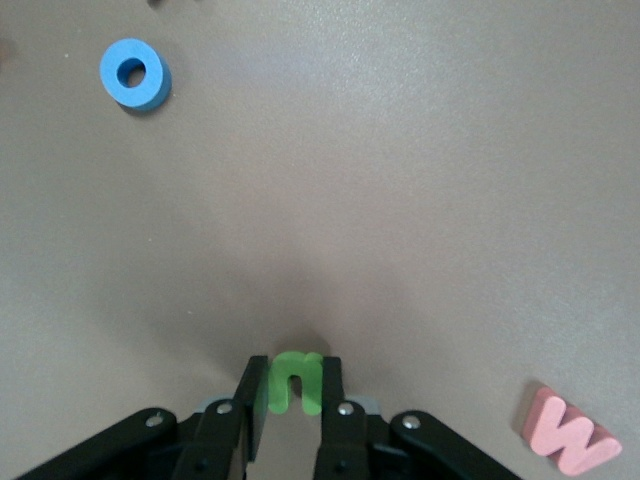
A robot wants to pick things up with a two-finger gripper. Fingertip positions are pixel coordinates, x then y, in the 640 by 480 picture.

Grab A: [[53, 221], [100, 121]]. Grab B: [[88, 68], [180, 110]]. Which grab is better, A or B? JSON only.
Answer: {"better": "B", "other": "misses"}

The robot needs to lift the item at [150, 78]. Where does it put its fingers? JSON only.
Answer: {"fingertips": [[112, 128], [167, 24]]}

